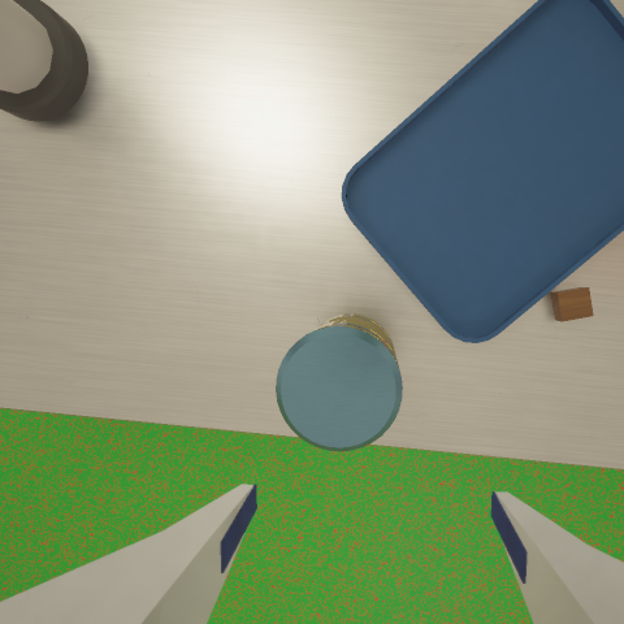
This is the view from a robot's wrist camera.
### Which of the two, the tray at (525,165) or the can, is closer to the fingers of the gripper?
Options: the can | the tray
the can

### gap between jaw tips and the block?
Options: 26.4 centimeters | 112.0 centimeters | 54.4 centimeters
26.4 centimeters

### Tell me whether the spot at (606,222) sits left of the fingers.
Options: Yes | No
No

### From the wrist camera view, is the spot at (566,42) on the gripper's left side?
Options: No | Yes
No

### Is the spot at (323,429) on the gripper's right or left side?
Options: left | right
left

